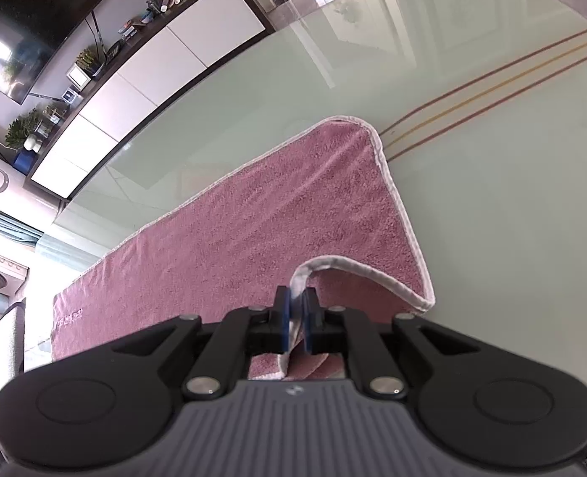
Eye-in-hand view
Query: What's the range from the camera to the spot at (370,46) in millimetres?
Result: 320
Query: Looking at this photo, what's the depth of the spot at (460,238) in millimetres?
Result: 206
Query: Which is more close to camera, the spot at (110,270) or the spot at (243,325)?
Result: spot at (243,325)
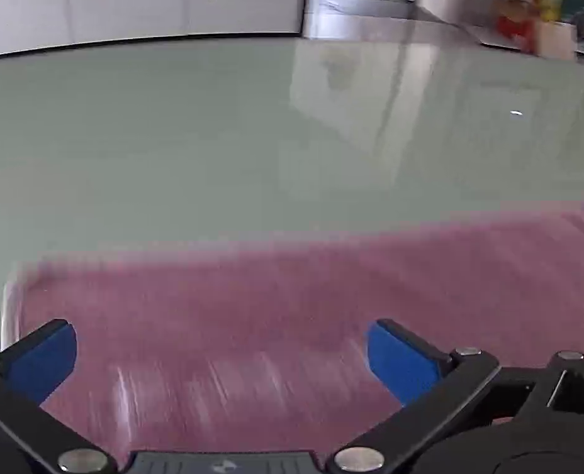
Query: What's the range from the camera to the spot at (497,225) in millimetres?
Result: 277
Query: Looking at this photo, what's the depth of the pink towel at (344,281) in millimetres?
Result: 229
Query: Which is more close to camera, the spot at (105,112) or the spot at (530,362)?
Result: spot at (530,362)
